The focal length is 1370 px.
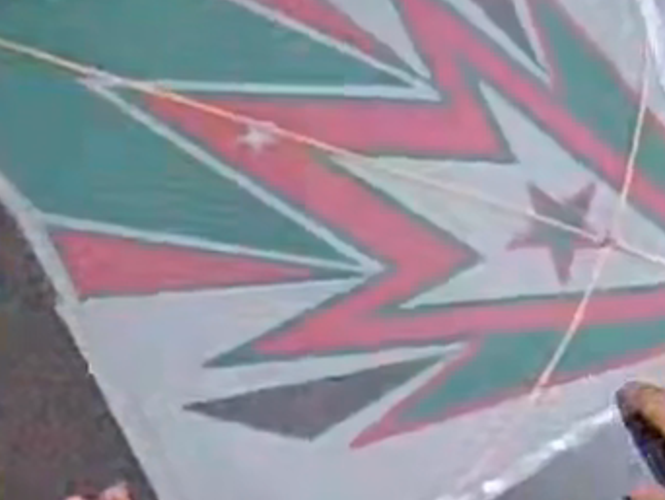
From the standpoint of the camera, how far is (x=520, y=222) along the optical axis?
699mm

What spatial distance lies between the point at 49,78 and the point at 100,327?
128 mm

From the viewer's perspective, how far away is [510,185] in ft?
2.31

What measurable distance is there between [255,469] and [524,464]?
0.441ft

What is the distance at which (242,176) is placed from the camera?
716 millimetres

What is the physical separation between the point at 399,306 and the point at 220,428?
10.9 cm

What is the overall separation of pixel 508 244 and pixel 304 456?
0.15m

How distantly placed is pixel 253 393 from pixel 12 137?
6.98 inches

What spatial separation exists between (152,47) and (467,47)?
16.4cm

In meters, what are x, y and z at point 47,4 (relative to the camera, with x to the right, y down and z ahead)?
(-0.143, -0.125, 0.720)

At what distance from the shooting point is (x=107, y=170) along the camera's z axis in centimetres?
71.5

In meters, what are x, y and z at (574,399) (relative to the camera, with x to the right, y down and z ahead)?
(0.122, 0.076, 0.681)

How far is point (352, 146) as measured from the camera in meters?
0.72

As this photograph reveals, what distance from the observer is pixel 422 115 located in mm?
722

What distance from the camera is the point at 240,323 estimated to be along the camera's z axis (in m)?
0.71

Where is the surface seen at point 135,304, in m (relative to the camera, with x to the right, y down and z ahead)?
(-0.099, 0.027, 0.708)

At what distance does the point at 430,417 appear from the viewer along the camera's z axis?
695 mm

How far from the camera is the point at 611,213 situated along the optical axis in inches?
27.23
